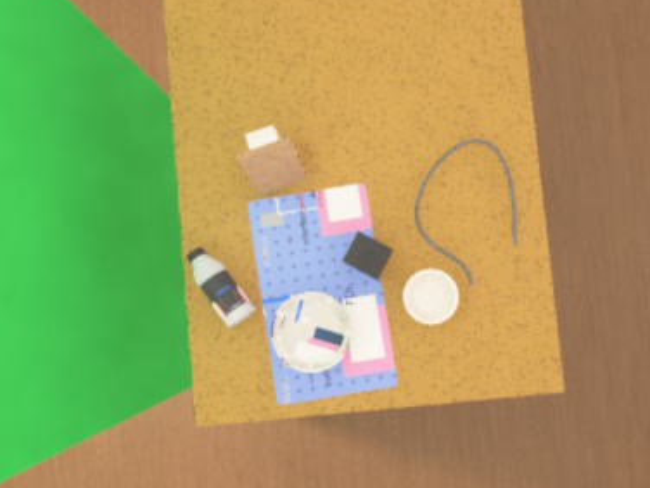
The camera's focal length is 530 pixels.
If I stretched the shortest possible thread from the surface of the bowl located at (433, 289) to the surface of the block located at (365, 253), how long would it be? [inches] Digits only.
1.8

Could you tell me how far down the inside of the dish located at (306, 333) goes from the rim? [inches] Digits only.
0.9

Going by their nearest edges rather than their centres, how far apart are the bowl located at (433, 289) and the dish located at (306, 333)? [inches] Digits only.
3.6

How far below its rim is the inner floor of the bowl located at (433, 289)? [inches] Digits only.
1.2

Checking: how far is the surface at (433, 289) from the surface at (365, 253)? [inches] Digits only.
5.1

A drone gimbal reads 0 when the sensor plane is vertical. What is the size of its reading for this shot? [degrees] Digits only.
82

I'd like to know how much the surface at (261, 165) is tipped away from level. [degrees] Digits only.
67

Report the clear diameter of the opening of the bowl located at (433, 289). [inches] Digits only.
3.1

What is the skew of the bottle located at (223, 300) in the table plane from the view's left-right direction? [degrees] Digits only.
54

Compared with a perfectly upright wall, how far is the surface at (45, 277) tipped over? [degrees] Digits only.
0

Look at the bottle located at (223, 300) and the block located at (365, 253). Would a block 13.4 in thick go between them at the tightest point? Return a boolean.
False

